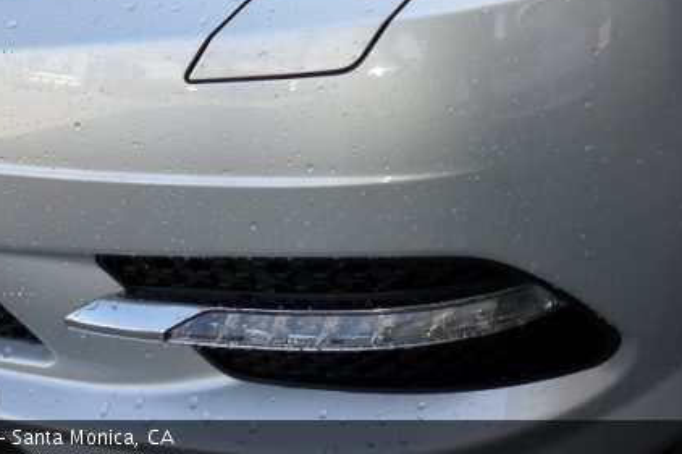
Please tell me the depth of the fog light at [366, 325] as seen from the camera.
1.48 meters

What would the fog light at [366, 325] measure tip to tip?
0.30 meters

